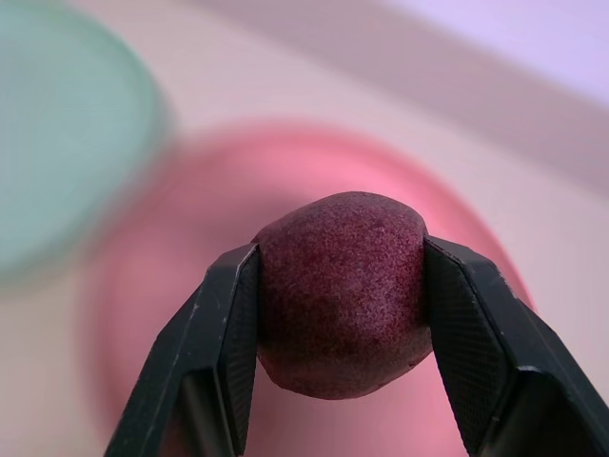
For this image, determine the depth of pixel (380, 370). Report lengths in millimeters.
85 millimeters
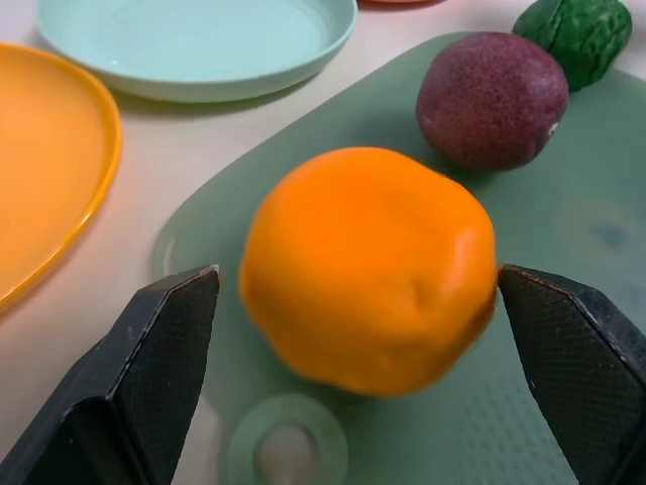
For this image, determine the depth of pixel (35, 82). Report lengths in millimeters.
208 millimeters
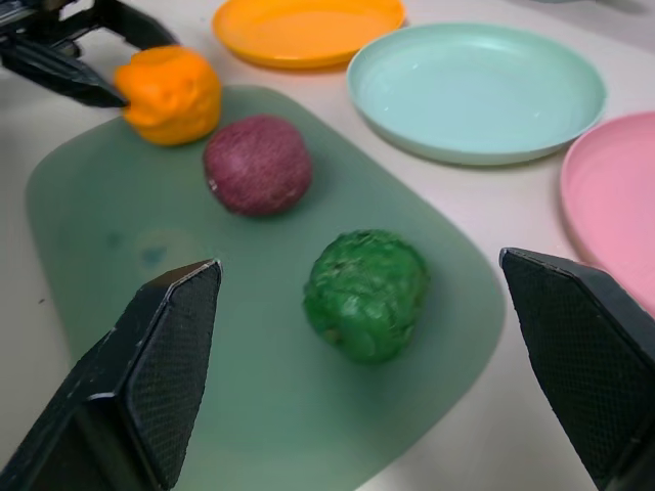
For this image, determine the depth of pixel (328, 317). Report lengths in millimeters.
165 millimeters
